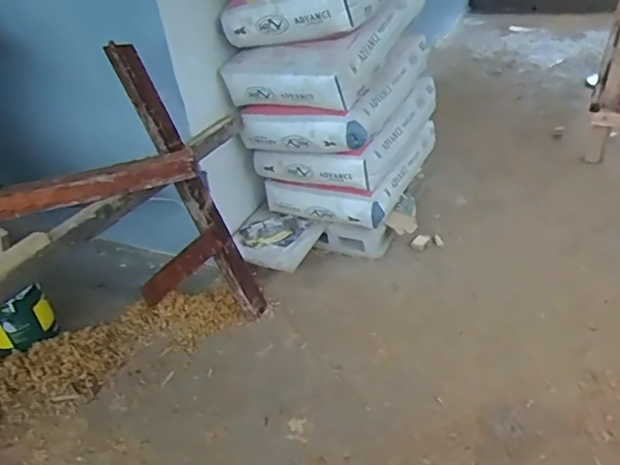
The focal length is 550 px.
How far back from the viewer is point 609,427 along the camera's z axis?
110.1 centimetres

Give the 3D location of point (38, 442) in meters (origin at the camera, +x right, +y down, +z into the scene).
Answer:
(-0.588, 0.455, 1.186)

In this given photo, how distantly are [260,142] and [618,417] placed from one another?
1.05 m

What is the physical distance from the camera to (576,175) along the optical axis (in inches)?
79.13

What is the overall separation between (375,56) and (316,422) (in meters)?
0.88

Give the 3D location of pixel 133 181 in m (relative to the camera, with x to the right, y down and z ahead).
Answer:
(-0.358, -0.103, 1.112)

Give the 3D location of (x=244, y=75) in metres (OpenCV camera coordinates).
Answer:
(-0.164, -0.391, 1.368)

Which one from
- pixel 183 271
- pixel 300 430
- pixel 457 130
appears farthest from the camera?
pixel 457 130

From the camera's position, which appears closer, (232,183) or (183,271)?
(183,271)

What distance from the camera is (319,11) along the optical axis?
1.21 metres

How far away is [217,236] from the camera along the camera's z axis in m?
1.34

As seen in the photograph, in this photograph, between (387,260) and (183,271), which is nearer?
(183,271)

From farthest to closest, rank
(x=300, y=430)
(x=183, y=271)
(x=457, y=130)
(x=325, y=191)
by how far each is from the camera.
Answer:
(x=457, y=130)
(x=325, y=191)
(x=183, y=271)
(x=300, y=430)

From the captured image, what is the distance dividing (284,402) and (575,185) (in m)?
1.40

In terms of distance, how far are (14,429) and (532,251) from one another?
55.92 inches

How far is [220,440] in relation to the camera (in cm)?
114.8

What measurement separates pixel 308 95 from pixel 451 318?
25.67 inches

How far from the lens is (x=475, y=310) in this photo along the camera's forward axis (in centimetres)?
139.4

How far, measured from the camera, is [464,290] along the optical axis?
1478 millimetres

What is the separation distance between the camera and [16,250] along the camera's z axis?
0.95 m

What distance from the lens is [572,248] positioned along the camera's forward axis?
5.251 feet

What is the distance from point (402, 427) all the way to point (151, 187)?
2.385 feet
